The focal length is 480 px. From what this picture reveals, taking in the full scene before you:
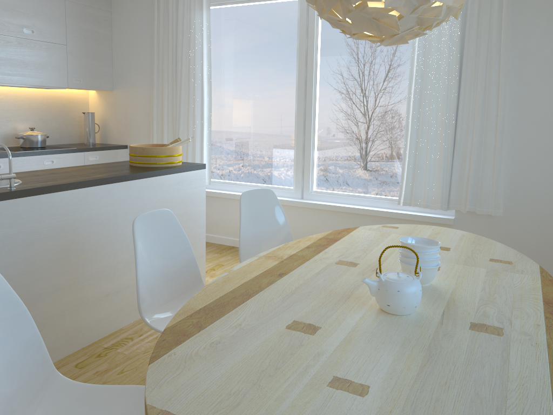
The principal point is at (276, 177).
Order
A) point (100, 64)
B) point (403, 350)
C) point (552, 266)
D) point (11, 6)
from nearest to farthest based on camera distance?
point (403, 350)
point (552, 266)
point (11, 6)
point (100, 64)

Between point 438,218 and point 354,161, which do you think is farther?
point 354,161

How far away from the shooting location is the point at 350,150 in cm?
425

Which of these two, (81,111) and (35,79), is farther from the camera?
(81,111)

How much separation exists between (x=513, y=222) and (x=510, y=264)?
5.88ft

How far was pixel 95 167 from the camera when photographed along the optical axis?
10.6 ft

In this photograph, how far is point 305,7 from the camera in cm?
427

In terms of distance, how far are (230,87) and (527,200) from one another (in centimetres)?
283

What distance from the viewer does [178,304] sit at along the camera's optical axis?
2148 millimetres

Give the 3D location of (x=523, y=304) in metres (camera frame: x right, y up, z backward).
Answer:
(0.82, -0.42, -1.60)

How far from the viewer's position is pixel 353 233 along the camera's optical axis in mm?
2509

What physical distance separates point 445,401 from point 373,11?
110cm

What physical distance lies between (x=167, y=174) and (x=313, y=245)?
4.51 ft

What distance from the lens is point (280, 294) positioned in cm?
163

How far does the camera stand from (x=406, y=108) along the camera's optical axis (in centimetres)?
388

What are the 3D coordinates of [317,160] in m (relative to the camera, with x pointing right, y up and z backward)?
(0.38, 0.16, -4.41)

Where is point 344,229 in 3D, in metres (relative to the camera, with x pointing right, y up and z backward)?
(0.36, -0.28, -2.57)

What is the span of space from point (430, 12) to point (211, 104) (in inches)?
141

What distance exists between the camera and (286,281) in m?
1.77

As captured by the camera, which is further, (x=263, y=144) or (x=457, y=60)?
(x=263, y=144)

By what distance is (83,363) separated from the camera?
2538 mm

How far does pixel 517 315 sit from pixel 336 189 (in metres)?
2.88

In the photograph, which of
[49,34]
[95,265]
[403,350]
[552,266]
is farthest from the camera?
[49,34]
